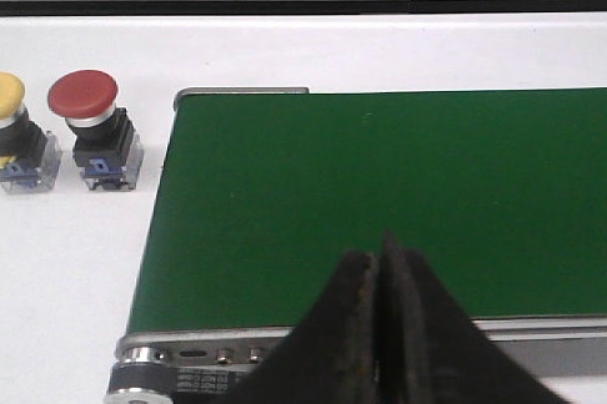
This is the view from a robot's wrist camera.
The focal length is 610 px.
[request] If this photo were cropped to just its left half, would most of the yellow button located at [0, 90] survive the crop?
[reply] Yes
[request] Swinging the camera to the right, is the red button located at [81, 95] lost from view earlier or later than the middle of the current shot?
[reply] Earlier
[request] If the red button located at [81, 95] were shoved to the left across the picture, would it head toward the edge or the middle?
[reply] The edge
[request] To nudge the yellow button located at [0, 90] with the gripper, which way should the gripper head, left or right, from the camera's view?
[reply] Left
